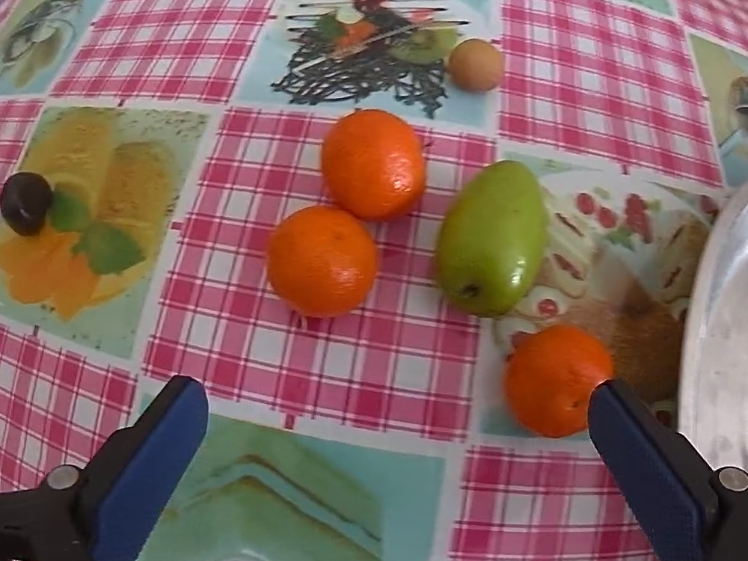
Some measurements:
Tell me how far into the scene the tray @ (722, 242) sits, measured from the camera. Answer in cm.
14
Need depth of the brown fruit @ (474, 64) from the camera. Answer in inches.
7
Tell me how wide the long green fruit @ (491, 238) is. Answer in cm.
4
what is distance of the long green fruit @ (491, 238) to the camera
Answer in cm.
14
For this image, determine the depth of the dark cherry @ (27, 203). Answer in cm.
16
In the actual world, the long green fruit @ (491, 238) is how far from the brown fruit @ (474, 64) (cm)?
9
